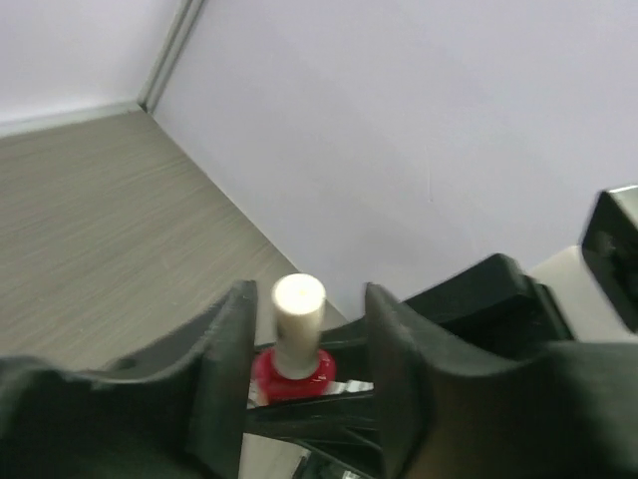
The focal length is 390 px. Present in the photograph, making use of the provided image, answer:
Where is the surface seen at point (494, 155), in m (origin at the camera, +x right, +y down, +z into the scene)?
(0.296, -0.146, 0.659)

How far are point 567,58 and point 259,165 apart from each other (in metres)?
0.58

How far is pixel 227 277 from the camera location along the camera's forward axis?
738 mm

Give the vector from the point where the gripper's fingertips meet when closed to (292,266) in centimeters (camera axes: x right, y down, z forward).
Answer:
(-5.7, 3.8, 72.0)

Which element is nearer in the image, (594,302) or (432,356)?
(432,356)

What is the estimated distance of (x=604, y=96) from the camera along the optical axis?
1.862ft

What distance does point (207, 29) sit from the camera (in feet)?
2.53

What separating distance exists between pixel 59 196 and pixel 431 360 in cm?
70.9

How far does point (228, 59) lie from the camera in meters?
0.78

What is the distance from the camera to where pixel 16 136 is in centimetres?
63.6

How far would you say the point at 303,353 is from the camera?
13.0 cm

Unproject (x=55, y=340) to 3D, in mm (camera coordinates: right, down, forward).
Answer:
(-345, 129, 504)

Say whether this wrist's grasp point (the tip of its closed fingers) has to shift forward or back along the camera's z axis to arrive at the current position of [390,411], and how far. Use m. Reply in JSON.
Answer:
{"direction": "back", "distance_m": 0.048}

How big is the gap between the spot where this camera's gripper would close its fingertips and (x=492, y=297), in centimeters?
7.3

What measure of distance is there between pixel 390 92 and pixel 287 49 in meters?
0.21

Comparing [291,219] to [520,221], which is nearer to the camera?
[520,221]

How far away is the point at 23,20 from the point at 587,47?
800mm

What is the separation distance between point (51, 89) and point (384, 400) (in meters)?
0.80

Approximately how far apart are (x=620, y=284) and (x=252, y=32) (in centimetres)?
76.4

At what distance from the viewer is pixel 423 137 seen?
0.69 metres

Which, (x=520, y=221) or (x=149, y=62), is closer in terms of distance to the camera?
(x=520, y=221)

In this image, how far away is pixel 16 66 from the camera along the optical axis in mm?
590

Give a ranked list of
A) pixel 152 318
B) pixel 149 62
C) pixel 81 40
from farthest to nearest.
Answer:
pixel 149 62
pixel 81 40
pixel 152 318

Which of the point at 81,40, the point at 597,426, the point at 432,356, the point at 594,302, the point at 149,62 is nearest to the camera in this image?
the point at 597,426

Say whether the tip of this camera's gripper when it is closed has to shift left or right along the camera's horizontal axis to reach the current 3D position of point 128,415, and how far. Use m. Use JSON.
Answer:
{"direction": "left", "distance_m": 0.021}

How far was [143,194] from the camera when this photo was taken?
729 millimetres

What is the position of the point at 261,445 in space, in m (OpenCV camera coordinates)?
(-0.089, 0.310, 0.592)
